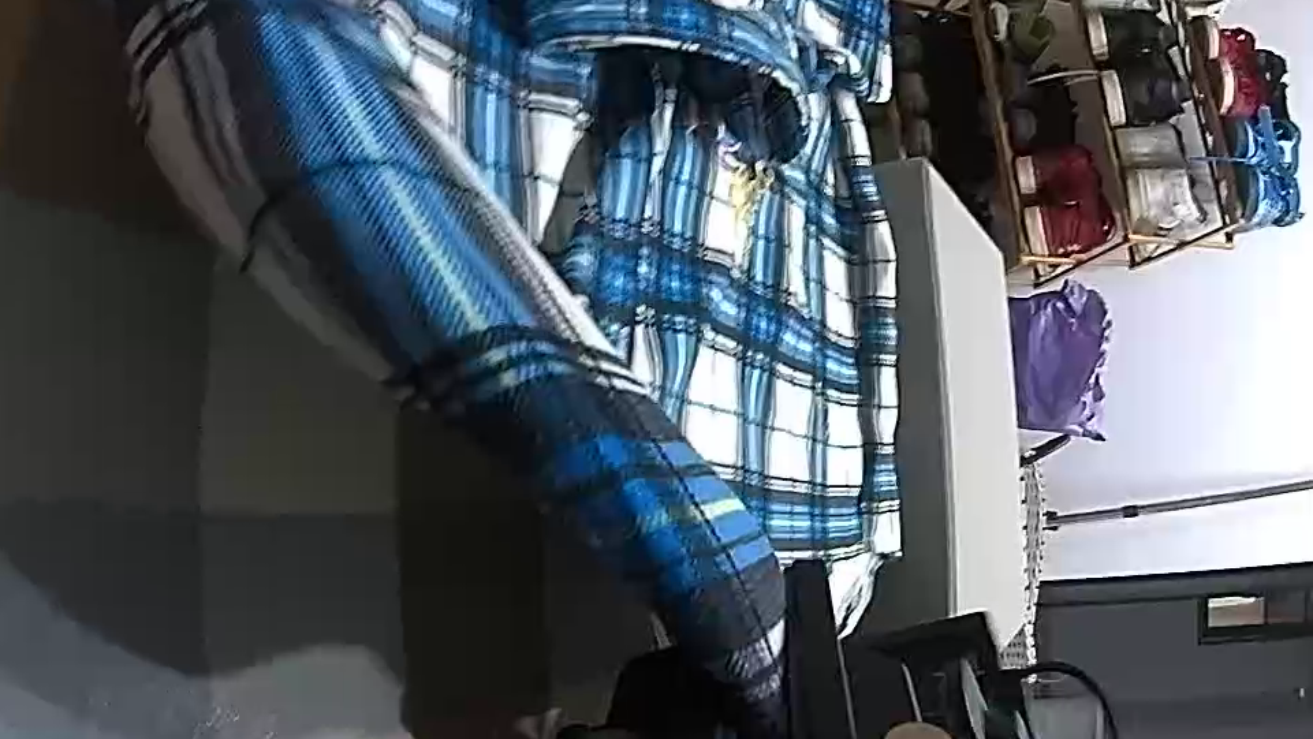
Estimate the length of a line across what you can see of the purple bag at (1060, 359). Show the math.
True span ≈ 28.0 cm
Edge pixels: (1060, 287), (1060, 435)
Span in pixels = 435 − 287 = 148 px
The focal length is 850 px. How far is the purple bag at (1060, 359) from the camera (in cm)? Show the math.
Distance from the camera = focal length × true span / span in pixels = 850 × 28.0 / 148 = 160.8 cm
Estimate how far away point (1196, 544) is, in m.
1.546
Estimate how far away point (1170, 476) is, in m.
1.585
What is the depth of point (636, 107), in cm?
34.3
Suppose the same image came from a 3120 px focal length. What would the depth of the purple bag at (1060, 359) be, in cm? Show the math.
Distance from the camera = focal length × true span / span in pixels = 3120 × 28.0 / 148 = 590.3 cm
